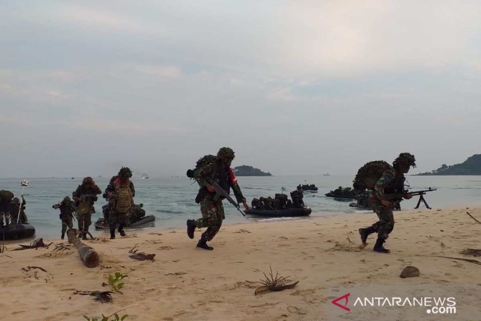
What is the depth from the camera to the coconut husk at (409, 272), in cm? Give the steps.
Edge pixels: (399, 275), (420, 272)
Actual size parallel to the image plane ≈ 26.8 cm
Apparent size = √((420 − 399)² + (275 − 272)²) = 21 px
Focal length ≈ 340 px
Depth = focal length × actual size ÷ apparent size = 340 × 26.8 ÷ 21 = 433.9 cm
